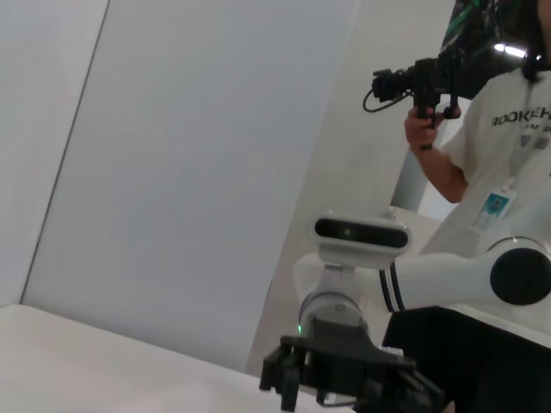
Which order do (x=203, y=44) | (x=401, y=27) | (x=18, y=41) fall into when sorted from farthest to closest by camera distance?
1. (x=401, y=27)
2. (x=203, y=44)
3. (x=18, y=41)

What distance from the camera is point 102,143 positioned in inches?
32.95

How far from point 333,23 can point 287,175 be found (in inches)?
9.87

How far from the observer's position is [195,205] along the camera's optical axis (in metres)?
0.865

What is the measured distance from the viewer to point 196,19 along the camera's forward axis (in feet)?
2.679

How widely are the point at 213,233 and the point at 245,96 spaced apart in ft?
0.752

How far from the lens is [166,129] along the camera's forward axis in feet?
2.757

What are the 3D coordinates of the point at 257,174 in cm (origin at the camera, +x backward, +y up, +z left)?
(-86.4, 5.7, 2.0)

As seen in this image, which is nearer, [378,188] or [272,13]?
[272,13]

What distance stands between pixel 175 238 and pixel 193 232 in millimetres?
32

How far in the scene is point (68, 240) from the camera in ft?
2.830

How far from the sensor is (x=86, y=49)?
795 mm

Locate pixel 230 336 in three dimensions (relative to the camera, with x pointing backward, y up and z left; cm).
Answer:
(-92.7, -22.6, 7.0)

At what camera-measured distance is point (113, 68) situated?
81.3cm

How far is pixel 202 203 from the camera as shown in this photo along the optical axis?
86.4 centimetres

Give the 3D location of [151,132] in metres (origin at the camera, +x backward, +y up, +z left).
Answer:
(-0.839, 0.123, 0.189)

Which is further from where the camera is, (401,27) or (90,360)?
(401,27)

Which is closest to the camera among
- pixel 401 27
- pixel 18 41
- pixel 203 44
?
pixel 18 41

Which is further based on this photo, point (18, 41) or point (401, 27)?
point (401, 27)

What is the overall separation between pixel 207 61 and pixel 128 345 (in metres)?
0.472

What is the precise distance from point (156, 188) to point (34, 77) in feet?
0.825

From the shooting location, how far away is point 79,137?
832 millimetres

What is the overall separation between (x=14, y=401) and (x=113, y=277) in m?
0.287
